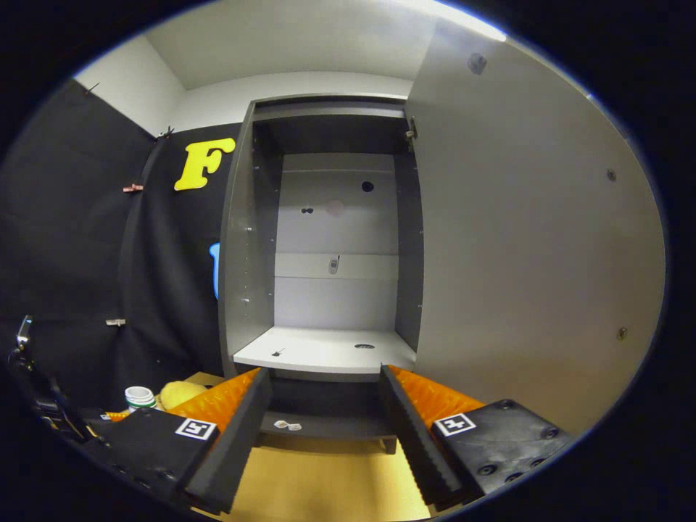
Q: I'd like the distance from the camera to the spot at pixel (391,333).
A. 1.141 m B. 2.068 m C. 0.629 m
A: C
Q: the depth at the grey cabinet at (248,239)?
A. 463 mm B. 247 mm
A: A
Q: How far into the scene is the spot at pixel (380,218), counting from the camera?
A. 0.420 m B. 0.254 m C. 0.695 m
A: C
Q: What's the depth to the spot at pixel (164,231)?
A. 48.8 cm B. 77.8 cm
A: B
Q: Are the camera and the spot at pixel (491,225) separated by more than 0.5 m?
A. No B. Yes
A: A
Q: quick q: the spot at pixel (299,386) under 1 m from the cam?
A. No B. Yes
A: B
